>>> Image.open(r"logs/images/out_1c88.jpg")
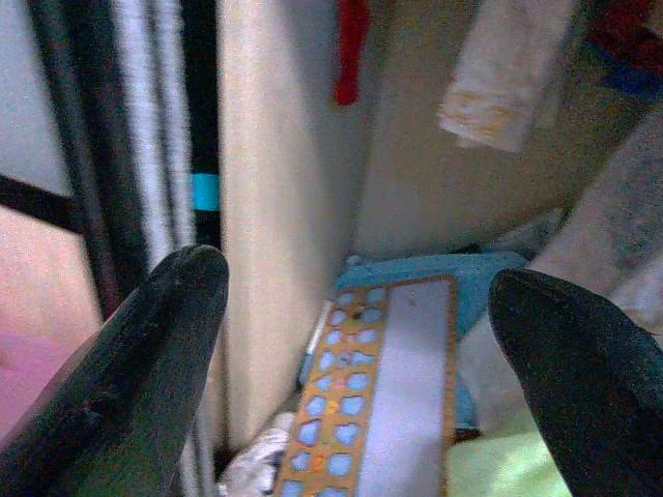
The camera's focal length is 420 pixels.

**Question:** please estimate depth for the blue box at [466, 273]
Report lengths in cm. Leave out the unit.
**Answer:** 62.1

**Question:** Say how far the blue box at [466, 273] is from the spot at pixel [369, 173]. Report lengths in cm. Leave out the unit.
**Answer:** 21.6

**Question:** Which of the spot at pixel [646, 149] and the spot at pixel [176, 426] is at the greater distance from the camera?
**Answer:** spot at pixel [646, 149]

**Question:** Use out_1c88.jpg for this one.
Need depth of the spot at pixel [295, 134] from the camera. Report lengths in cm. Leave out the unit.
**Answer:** 41.5

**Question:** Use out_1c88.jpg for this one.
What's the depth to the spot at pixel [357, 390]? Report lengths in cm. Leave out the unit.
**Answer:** 54.9

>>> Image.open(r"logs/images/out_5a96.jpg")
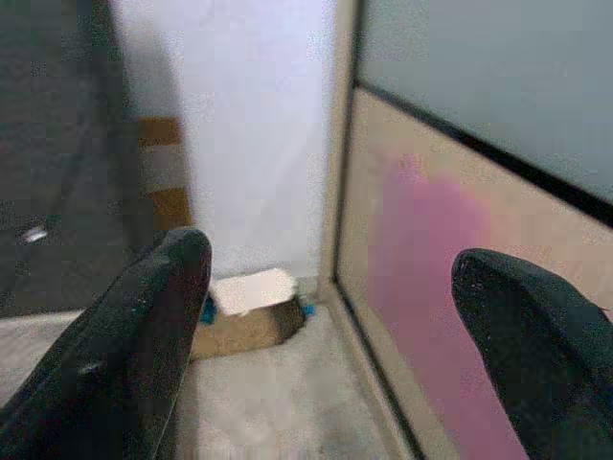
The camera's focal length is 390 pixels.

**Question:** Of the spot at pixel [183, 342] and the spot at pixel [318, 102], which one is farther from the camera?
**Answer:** spot at pixel [318, 102]

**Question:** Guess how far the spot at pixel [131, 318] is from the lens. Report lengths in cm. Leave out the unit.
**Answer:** 6.3

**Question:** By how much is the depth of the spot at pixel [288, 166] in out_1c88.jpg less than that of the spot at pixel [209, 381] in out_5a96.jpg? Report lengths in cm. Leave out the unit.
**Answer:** 51.3

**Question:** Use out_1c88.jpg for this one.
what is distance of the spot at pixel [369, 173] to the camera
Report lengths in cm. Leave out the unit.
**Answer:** 67.5

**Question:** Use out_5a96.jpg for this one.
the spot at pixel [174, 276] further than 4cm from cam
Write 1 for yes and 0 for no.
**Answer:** 1

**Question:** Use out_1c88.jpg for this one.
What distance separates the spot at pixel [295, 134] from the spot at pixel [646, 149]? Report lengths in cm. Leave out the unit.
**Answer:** 32.8

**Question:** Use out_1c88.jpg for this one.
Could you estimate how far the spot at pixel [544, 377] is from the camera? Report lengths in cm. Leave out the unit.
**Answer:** 8.1

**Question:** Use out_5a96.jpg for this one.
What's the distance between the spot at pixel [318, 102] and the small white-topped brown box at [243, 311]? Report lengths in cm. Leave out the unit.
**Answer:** 58.1

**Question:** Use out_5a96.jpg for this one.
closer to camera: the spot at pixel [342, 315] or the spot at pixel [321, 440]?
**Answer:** spot at pixel [321, 440]

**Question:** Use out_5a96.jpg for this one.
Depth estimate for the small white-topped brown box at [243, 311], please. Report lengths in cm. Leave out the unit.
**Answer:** 106.0

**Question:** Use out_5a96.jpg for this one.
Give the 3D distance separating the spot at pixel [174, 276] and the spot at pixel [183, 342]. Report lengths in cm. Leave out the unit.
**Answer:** 1.6

